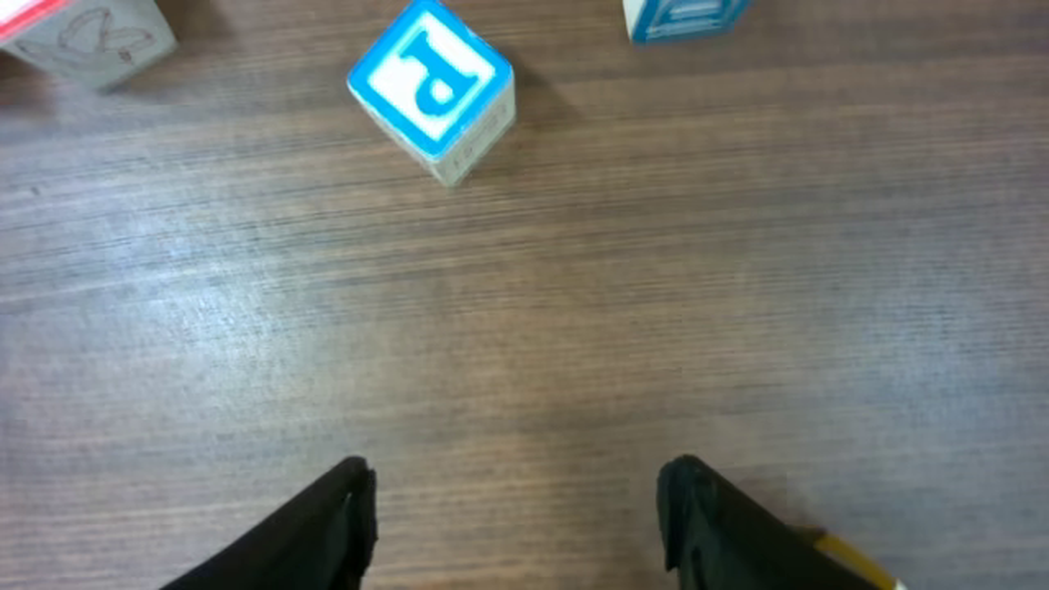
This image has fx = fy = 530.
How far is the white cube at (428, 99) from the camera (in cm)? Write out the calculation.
Real size ≈ 3.1 cm
Edge pixels: (393, 139), (481, 41)
Size in pixels = √((481 - 393)² + (139 - 41)²) = 132 px
Depth = focal length × real size / size in pixels = 530 × 3.1 / 132 = 12.4 cm
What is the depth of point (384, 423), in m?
0.156
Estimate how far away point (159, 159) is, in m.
0.158
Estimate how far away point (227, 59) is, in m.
0.158
